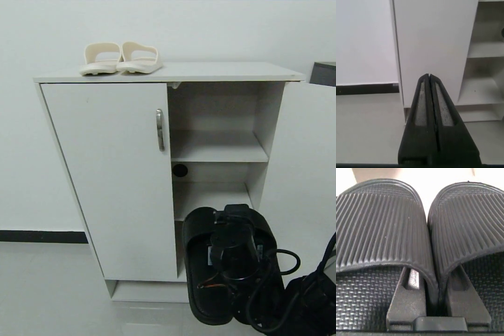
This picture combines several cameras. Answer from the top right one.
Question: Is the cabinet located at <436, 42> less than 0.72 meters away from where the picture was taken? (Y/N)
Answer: Y.

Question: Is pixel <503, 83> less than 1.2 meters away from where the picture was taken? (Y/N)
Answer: Y.

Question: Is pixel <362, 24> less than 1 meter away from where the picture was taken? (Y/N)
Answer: Y.

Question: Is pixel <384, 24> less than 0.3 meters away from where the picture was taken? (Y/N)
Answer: N.

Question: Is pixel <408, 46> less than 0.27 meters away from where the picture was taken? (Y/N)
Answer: N.

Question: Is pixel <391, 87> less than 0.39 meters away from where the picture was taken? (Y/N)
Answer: N.

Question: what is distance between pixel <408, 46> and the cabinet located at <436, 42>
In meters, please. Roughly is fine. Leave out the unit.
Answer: 0.08

